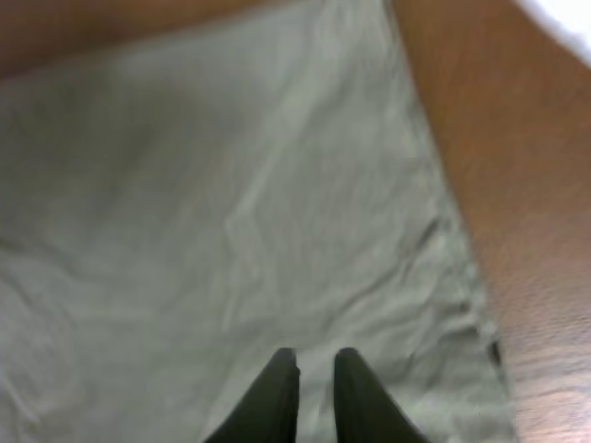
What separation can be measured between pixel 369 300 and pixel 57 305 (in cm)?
20.5

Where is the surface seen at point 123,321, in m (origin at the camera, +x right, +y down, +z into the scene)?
(-0.109, 0.064, 0.259)

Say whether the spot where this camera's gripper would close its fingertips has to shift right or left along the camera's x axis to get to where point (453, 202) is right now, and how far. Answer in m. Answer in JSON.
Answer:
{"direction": "right", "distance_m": 0.080}

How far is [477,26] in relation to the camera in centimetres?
20.3

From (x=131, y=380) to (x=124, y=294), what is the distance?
55mm

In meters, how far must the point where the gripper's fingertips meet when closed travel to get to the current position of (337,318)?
0.134

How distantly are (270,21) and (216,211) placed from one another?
114mm

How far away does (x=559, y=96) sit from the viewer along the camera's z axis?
195mm

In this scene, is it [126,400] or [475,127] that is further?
[126,400]

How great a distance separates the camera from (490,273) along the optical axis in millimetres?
206

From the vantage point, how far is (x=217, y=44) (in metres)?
0.237

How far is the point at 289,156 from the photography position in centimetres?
22.9

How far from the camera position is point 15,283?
0.911 ft

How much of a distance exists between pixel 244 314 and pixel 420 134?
0.471 feet

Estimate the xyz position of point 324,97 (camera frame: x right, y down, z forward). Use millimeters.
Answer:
(17, -69, 223)

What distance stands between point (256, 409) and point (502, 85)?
8.06 inches

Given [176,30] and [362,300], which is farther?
[176,30]

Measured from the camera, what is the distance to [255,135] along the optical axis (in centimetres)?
23.4

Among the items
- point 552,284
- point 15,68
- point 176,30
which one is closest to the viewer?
point 552,284

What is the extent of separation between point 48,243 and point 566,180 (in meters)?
0.312

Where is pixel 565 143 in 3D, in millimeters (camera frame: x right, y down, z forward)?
(138, -40, 195)

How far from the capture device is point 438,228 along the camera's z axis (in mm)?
211

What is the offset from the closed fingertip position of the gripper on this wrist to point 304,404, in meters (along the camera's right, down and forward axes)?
(0.001, 0.072, 0.138)

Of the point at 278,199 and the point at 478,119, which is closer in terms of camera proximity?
the point at 478,119

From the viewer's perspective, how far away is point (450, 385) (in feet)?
0.698

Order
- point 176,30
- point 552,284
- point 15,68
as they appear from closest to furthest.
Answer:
point 552,284
point 176,30
point 15,68

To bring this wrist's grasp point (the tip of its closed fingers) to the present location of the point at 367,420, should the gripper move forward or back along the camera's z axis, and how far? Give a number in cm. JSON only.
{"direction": "back", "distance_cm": 3.5}
